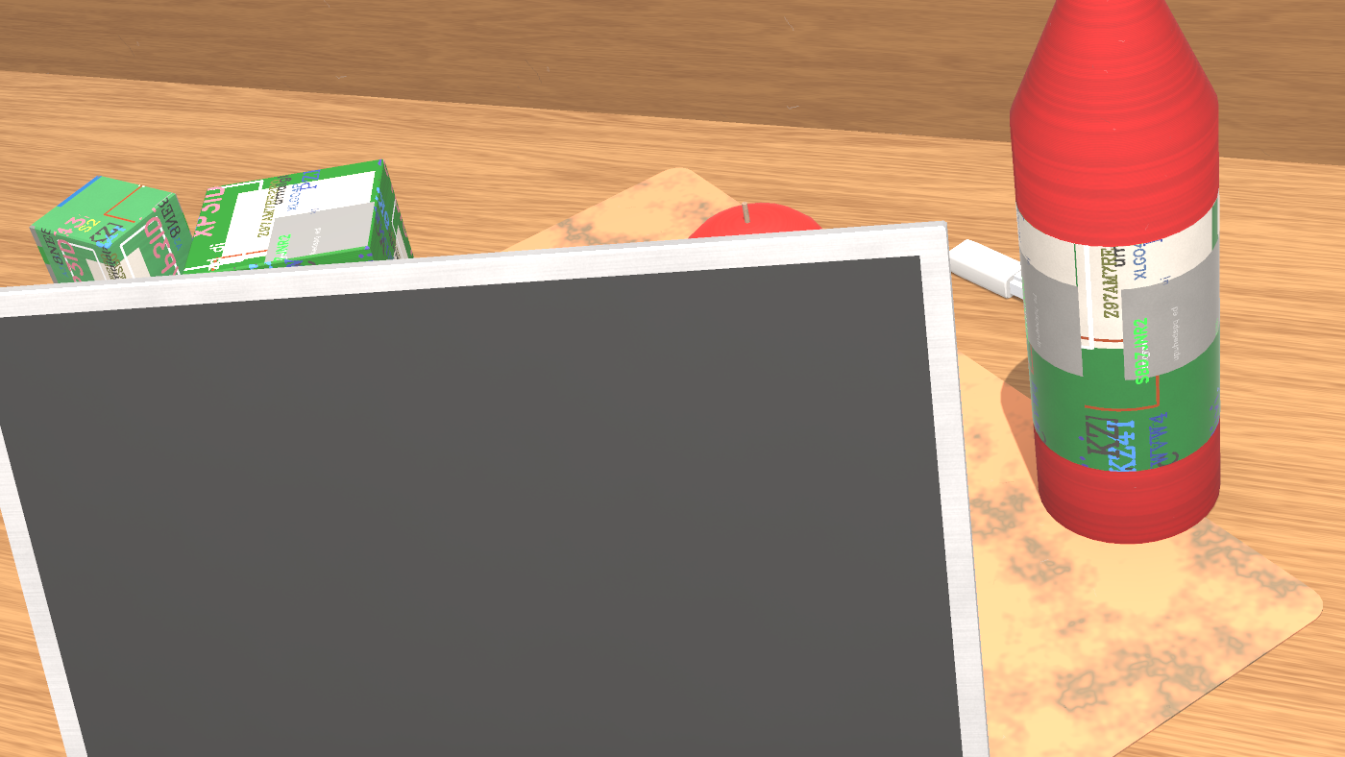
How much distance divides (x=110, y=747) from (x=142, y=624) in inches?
2.32

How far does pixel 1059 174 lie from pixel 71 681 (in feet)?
1.37

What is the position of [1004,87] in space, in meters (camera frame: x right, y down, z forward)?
(0.226, -0.198, 1.357)

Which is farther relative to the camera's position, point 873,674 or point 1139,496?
point 1139,496

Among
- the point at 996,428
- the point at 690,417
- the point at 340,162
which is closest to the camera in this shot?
the point at 690,417

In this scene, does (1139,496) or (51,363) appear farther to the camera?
(1139,496)

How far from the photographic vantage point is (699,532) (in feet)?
2.28

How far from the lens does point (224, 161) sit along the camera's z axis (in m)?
1.22

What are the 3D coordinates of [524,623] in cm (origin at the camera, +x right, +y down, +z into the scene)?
(-5.4, 8.9, 72.1)

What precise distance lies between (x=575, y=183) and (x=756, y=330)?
479 mm

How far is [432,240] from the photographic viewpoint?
1.10m

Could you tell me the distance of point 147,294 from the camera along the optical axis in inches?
27.47

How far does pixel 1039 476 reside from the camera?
847mm

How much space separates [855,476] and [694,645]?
89mm

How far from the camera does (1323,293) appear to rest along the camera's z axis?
0.93m

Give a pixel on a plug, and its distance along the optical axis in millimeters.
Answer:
(987,268), 973 millimeters

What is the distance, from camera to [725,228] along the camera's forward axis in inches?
36.39

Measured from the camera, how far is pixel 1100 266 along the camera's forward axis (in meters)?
0.74
